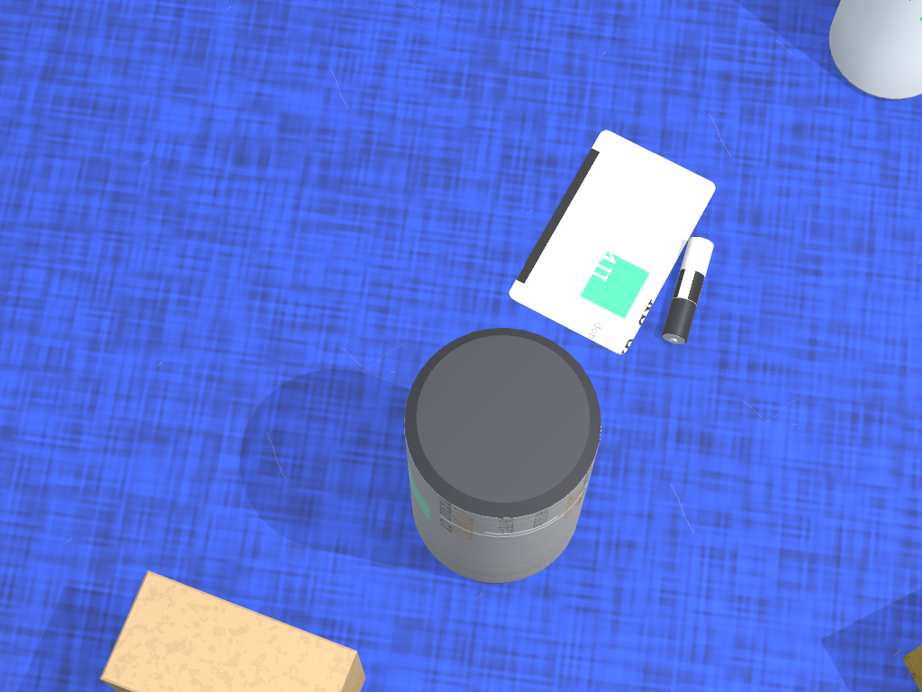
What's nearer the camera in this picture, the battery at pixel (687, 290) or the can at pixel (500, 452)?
the can
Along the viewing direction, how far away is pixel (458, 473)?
61.5 centimeters
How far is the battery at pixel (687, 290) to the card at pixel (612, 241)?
3.9 centimeters
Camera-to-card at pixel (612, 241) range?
77.1 centimeters
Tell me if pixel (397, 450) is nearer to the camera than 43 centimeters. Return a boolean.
false
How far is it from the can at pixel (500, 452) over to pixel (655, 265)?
17.8 centimeters
